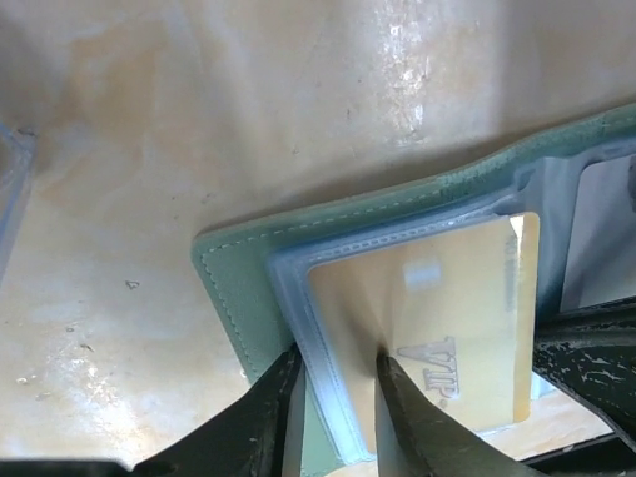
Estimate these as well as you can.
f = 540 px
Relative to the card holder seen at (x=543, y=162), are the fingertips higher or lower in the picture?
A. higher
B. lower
B. lower
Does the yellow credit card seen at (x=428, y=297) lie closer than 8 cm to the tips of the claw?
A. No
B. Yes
B. Yes
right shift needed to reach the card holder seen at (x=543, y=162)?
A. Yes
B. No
A. Yes
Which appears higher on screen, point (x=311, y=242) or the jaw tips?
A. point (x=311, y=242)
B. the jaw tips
A. point (x=311, y=242)
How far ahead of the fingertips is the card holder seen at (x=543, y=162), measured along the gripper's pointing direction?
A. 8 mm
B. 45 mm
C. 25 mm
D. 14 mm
C. 25 mm
